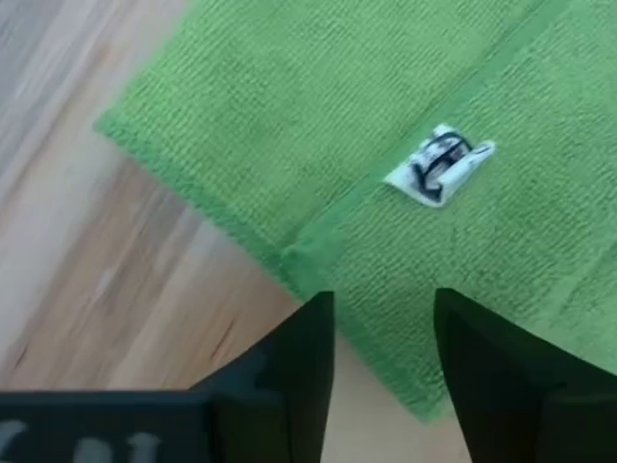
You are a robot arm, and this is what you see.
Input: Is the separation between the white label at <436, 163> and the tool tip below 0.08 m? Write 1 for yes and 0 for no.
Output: 1
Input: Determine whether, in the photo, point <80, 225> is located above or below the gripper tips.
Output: above
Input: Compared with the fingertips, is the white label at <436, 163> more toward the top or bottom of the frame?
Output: top
